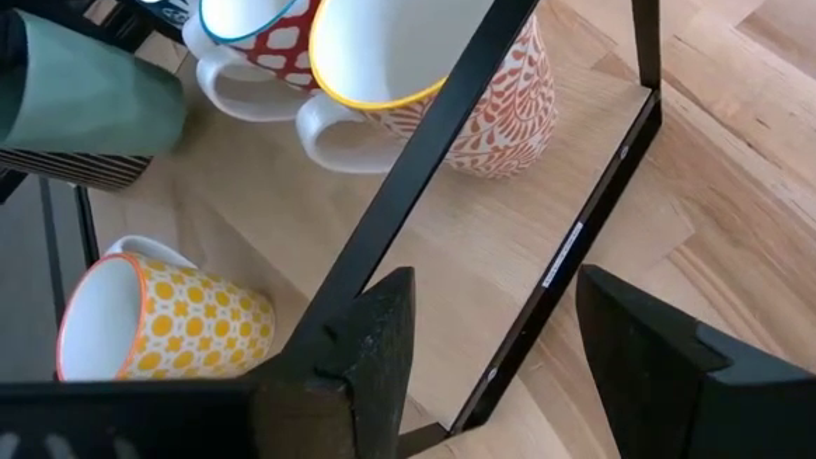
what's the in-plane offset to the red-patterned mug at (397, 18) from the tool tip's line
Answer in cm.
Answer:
3.3 cm to the left; 6.2 cm up
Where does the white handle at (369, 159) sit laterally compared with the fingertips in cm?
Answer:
5.0 cm to the left
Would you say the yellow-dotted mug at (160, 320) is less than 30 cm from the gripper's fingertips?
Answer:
yes
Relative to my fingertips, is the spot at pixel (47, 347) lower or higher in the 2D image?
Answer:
lower
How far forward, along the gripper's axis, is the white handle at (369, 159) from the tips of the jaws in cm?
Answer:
10.8 cm
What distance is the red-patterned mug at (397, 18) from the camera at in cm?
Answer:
17.4 cm
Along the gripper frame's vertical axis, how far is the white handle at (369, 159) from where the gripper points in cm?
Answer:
0.3 cm up
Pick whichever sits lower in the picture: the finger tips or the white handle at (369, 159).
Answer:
the finger tips
